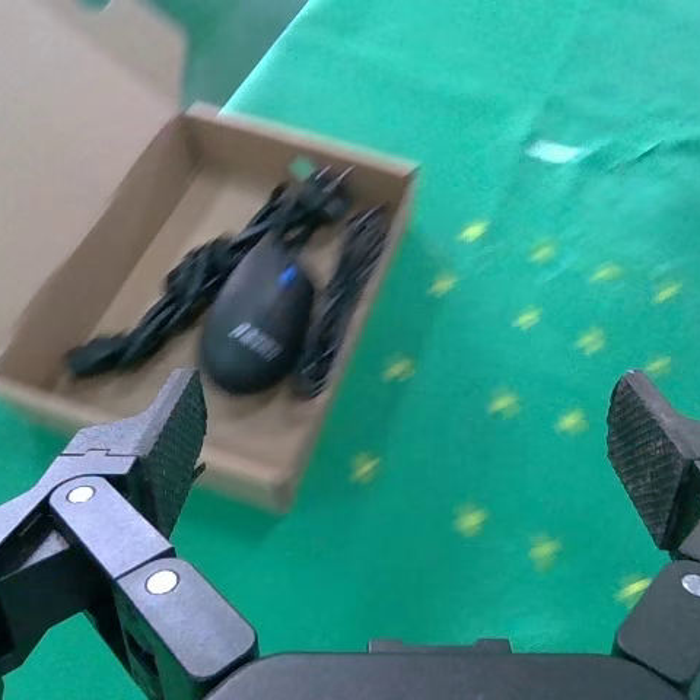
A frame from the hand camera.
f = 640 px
The mouse is approximately 2 inches in width.
The longest measurement of the mouse is around 4 inches.
Measured from the camera, the mouse is 15 inches away.
